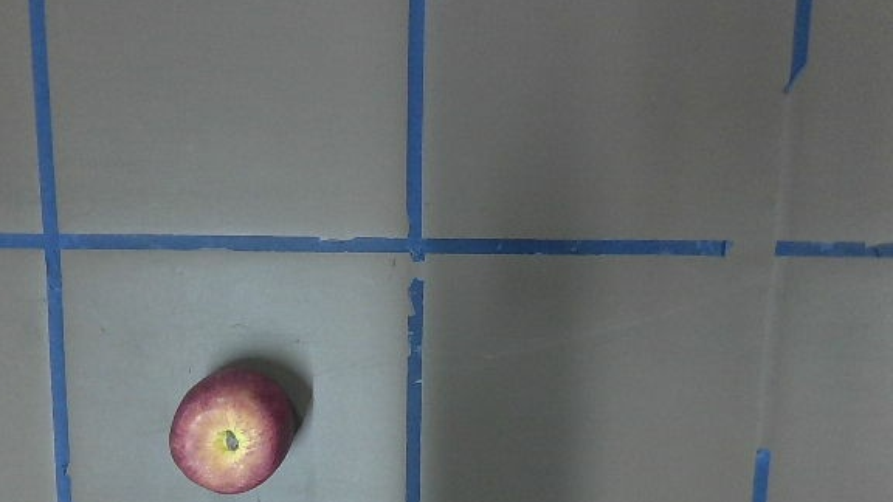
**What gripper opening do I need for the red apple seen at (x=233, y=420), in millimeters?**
70

